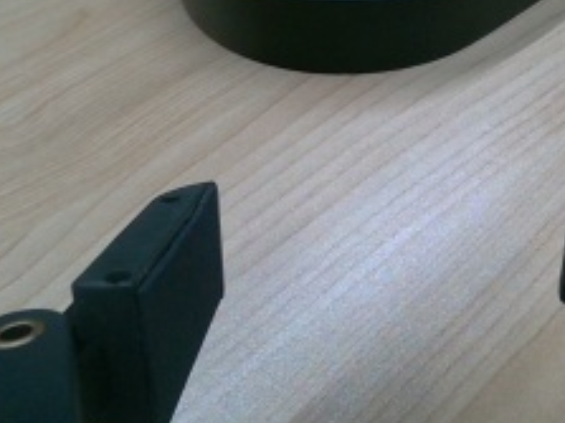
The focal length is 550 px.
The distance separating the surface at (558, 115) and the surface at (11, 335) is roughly 0.169 m.
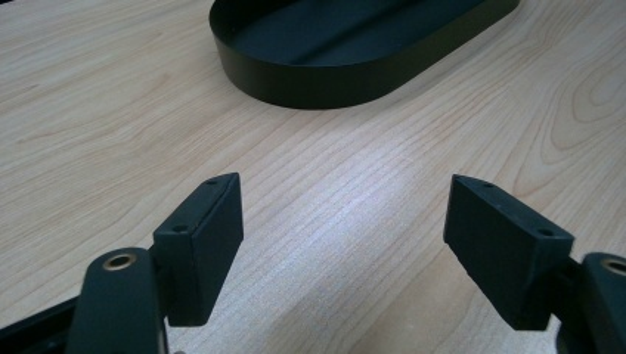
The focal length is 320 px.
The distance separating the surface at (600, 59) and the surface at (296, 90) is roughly 0.213 m.
